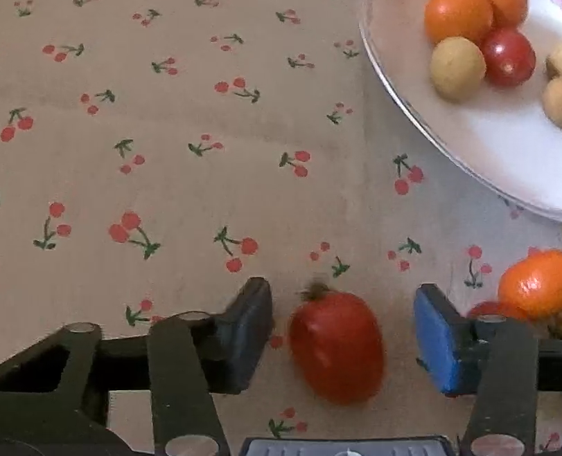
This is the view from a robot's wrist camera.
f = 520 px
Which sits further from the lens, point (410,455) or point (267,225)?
Point (267,225)
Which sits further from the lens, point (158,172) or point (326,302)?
Point (158,172)
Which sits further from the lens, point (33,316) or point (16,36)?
Point (16,36)
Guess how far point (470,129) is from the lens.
0.219 m
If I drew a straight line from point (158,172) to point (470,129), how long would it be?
0.136 m
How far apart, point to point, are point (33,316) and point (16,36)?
0.132 m
